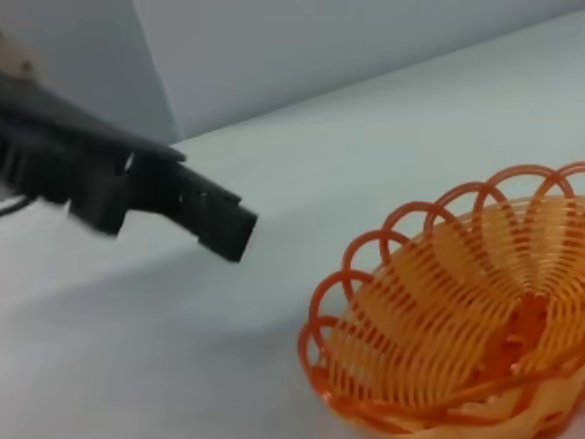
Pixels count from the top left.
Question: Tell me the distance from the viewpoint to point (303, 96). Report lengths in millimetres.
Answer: Estimated at 845 mm.

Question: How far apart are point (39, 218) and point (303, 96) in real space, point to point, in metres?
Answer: Straight line: 0.253 m.

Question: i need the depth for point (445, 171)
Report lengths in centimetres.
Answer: 57.1 cm or so.

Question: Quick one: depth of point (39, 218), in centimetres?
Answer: Close to 71.1 cm.

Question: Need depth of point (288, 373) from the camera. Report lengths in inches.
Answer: It's 15.7 in away.

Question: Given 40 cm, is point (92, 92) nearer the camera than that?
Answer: No

